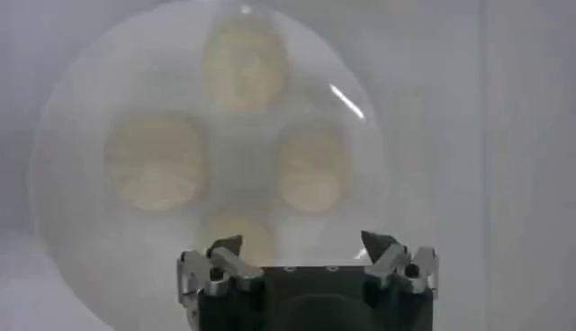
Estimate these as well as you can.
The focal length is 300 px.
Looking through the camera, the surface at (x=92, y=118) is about 23.7cm away.
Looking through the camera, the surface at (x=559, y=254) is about 46.6cm away.
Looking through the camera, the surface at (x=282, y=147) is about 30.9cm away.
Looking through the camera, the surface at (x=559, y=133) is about 47.7cm away.
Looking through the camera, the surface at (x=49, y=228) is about 23.3cm away.
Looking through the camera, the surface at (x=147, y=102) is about 25.7cm away.
